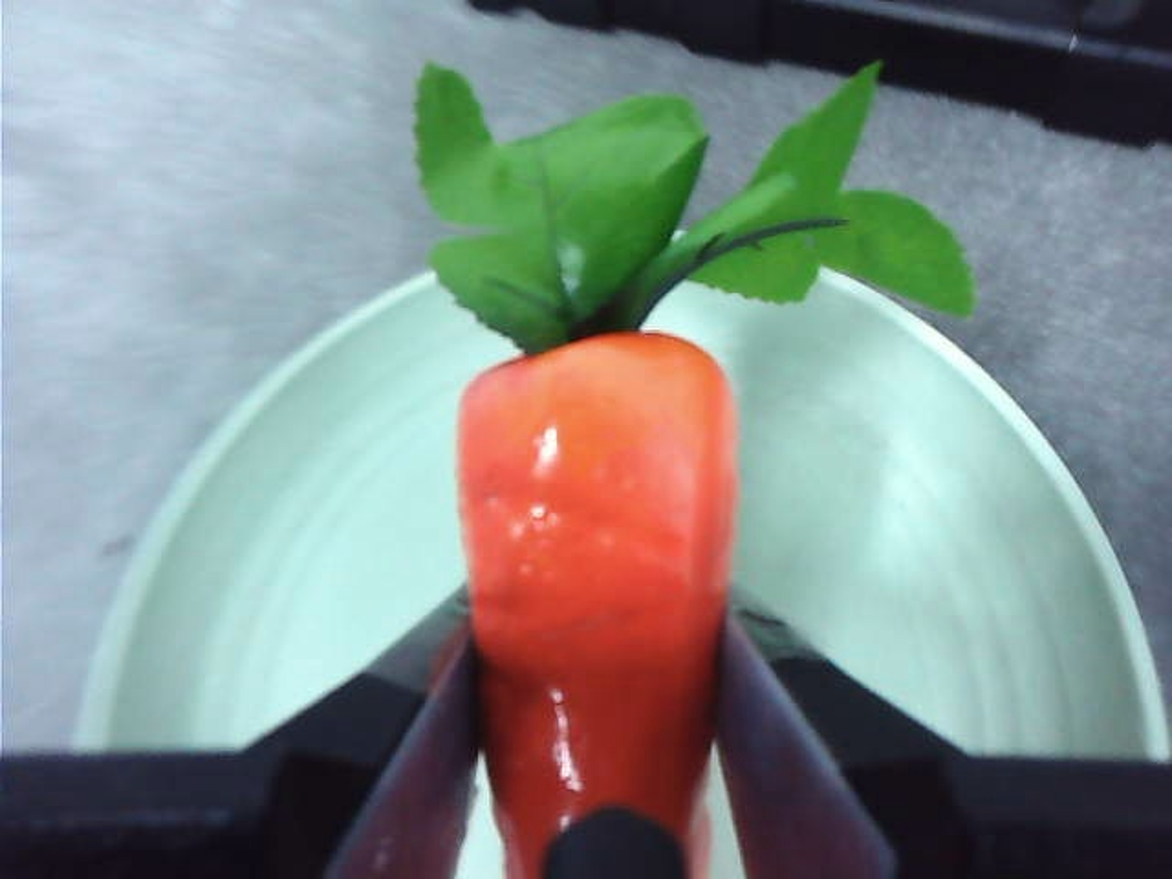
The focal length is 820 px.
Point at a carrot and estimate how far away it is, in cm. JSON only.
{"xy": [596, 440], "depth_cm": 9.8}
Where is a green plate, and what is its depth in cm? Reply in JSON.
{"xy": [918, 530], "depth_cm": 17.3}
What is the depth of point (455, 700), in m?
0.10
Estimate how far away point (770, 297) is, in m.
0.12
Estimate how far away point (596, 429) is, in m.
0.10
